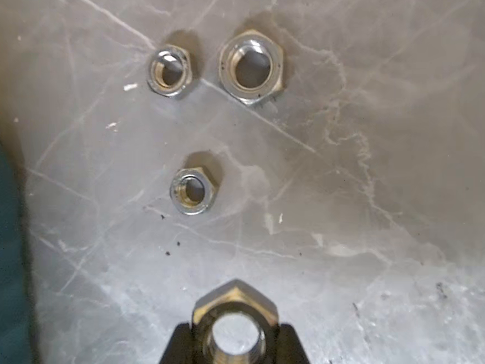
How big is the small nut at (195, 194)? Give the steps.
True span ≈ 1.8 cm
Edges: (179, 170), (205, 210)
Span in the image = √((205 - 179)² + (210 - 170)²) = 48 px
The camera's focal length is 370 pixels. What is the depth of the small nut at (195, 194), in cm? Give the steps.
Depth = focal length · true span / span in the image = 370 · 1.8 / 48 = 13.9 cm
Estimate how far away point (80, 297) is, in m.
0.164
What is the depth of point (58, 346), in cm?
16.6
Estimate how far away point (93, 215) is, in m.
0.164
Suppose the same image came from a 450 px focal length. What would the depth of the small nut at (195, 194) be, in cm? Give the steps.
Depth = focal length · true span / span in the image = 450 · 1.8 / 48 = 16.9 cm
